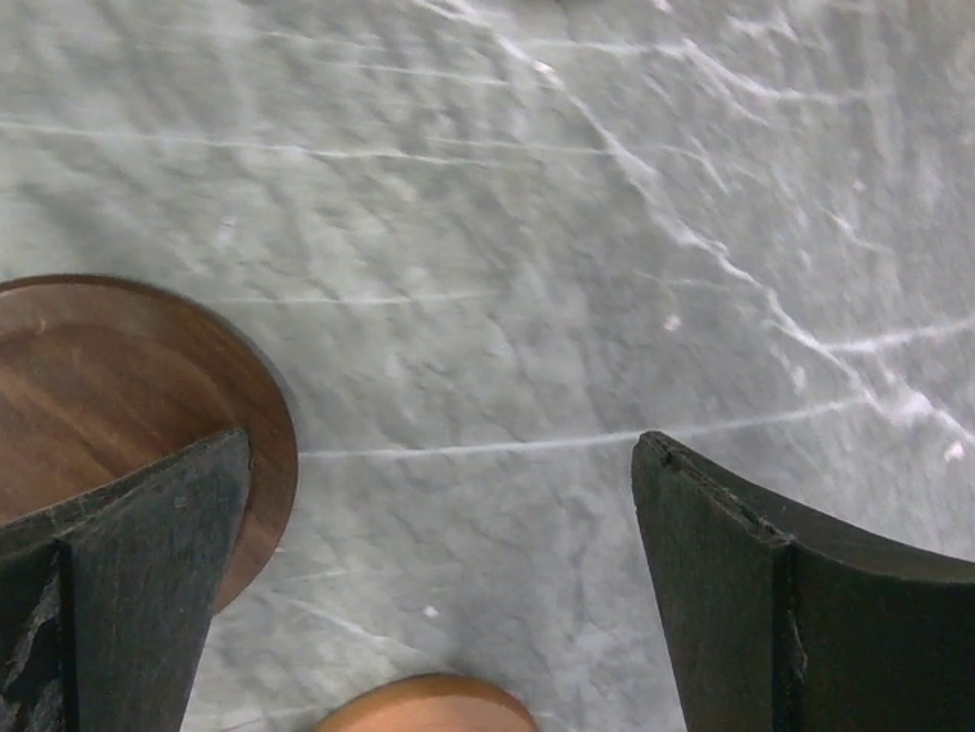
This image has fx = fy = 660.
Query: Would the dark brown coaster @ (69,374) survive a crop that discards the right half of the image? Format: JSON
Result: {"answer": "yes"}
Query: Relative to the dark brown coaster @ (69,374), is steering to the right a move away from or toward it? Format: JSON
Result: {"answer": "away from"}
